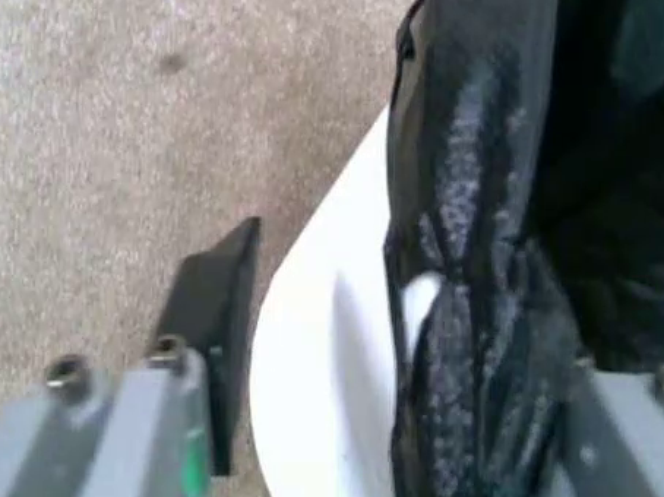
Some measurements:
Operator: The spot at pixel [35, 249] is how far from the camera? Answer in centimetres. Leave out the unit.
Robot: 29.3
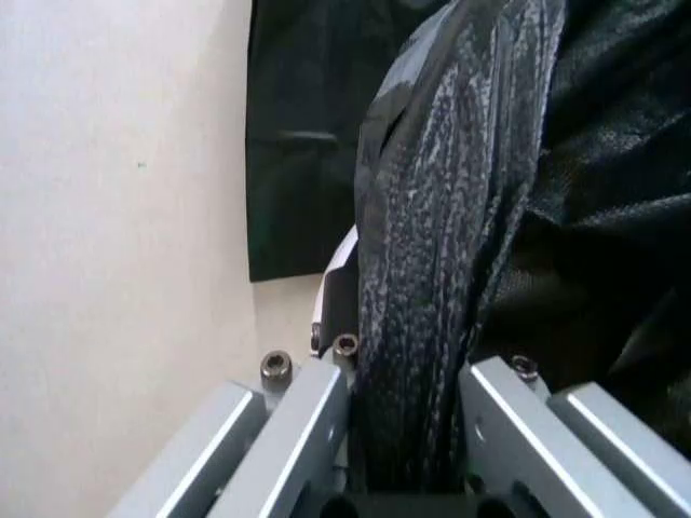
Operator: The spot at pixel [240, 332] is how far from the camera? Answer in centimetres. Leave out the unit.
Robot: 44.6
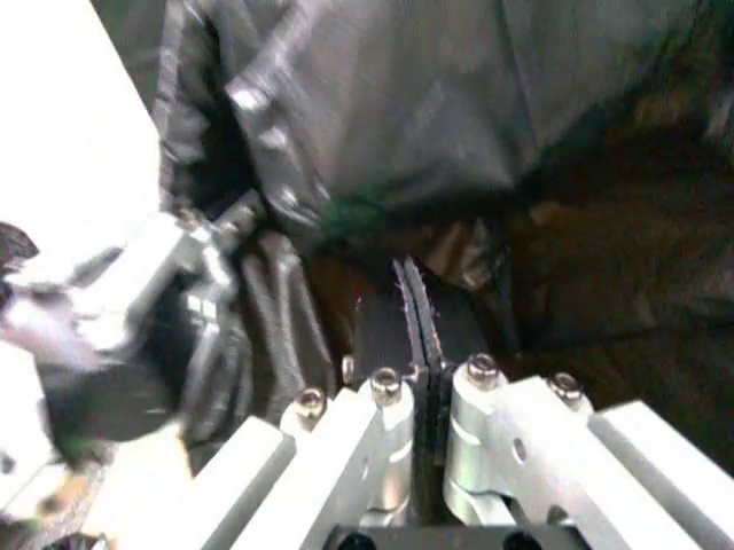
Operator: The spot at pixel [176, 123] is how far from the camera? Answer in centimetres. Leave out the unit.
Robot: 15.3
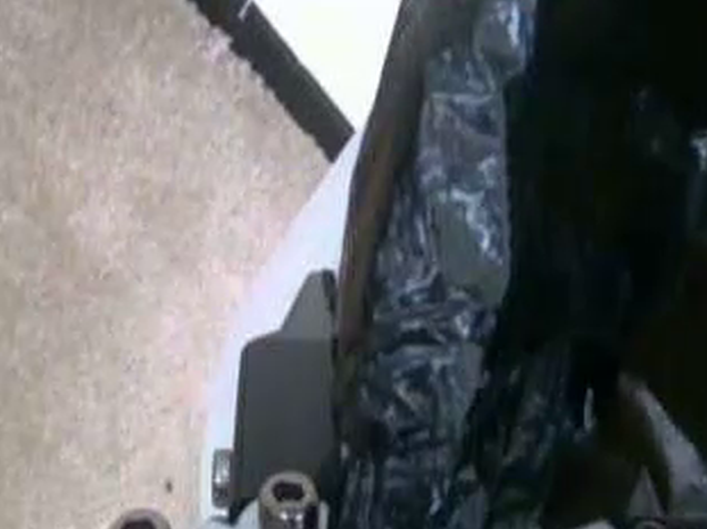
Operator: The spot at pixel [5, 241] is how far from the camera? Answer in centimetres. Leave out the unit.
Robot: 52.2
